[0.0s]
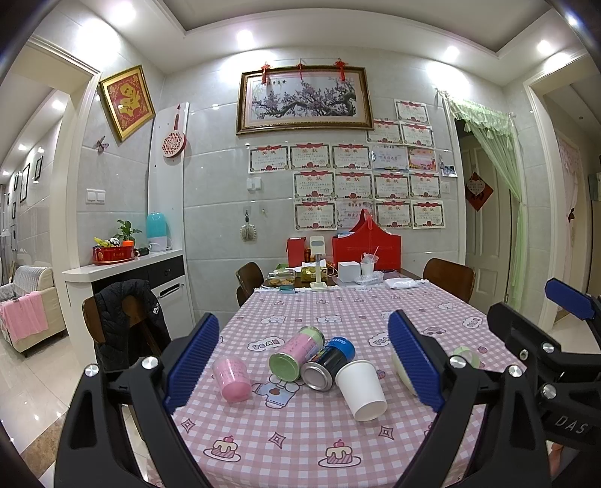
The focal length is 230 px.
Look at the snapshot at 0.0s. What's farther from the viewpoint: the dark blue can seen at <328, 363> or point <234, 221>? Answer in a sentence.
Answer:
I'd go with point <234, 221>.
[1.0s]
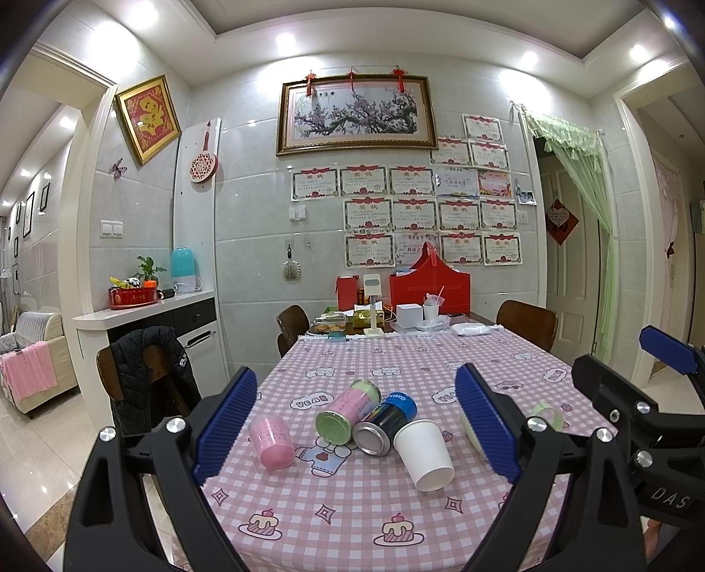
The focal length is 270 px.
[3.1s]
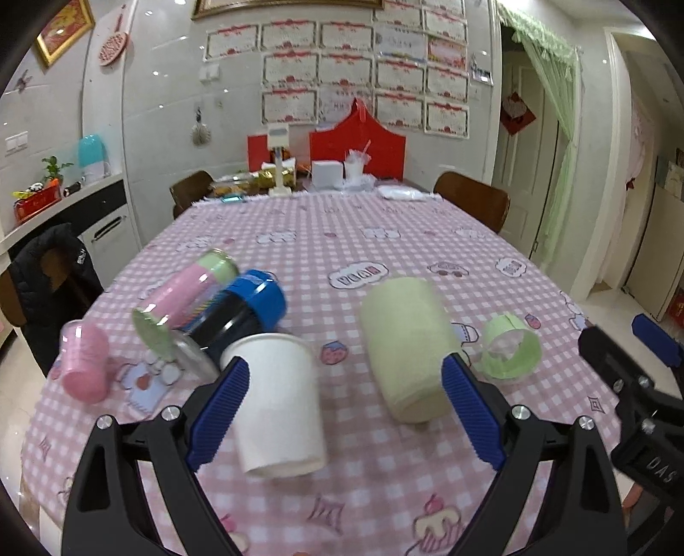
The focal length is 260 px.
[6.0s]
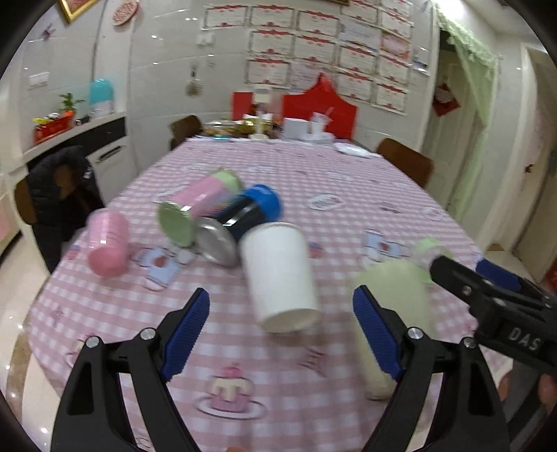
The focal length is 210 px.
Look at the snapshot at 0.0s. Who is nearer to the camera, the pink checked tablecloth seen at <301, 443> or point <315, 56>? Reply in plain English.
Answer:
The pink checked tablecloth seen at <301, 443>, by the look of it.
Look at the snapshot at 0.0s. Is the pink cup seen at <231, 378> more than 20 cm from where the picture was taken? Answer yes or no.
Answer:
yes
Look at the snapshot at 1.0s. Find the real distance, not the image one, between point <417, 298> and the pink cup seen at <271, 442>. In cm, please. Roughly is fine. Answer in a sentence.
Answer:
I'd say 111 cm.
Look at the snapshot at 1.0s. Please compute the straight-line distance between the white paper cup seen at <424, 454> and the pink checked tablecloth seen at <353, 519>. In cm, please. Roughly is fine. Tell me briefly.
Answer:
12 cm
